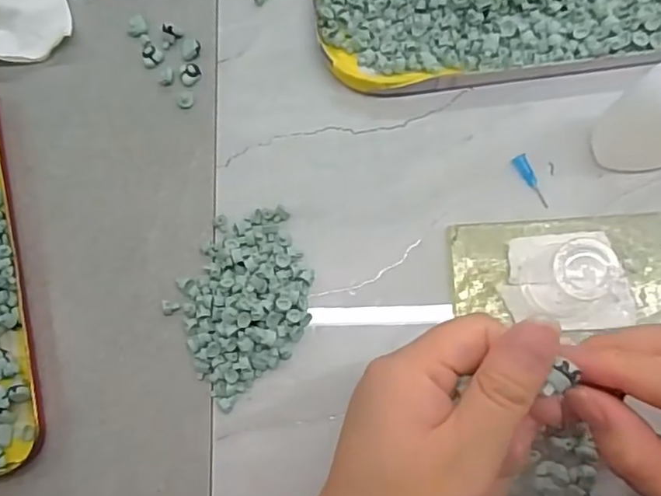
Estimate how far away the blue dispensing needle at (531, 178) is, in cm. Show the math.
Edge pixels: (519, 155), (545, 208)
True size ≈ 3.1 cm
Apparent size = sqrt((545 - 519)^2 + (208 - 155)^2) = 59 px
Focal length ≈ 590 px
Distance = focal length * true size / apparent size = 590 * 3.1 / 59 = 31.0 cm
